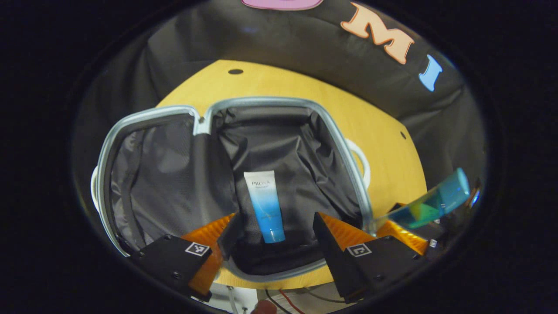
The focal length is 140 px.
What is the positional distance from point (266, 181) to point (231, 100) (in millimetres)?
168

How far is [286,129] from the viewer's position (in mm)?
286

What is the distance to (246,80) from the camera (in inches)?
14.59

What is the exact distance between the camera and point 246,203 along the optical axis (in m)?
0.206

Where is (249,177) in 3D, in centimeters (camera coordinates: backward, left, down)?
(-22.1, 4.9, 3.3)

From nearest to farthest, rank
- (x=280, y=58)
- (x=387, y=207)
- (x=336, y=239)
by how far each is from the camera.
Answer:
(x=336, y=239) < (x=387, y=207) < (x=280, y=58)

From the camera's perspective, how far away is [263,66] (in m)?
0.444

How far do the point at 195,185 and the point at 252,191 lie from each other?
0.093m

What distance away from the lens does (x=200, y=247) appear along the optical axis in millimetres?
61

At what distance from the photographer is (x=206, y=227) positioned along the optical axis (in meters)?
0.097

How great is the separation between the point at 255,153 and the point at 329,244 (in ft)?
0.661

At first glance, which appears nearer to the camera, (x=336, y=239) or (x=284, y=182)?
(x=336, y=239)

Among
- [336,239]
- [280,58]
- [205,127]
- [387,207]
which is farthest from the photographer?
[280,58]

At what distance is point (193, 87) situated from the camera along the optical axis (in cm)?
30.6

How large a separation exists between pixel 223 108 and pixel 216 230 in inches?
8.33

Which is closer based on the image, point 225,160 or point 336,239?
point 336,239

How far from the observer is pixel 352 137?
1.200 ft

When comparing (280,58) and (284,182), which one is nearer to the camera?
(284,182)

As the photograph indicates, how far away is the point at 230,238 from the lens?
103mm

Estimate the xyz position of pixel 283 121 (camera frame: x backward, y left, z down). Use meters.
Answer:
(-0.275, -0.008, -0.089)

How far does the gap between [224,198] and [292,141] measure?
0.179 meters

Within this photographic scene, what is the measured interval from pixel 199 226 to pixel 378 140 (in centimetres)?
55.4

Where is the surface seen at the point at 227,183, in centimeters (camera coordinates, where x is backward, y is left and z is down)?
(-17.7, 6.9, 3.7)
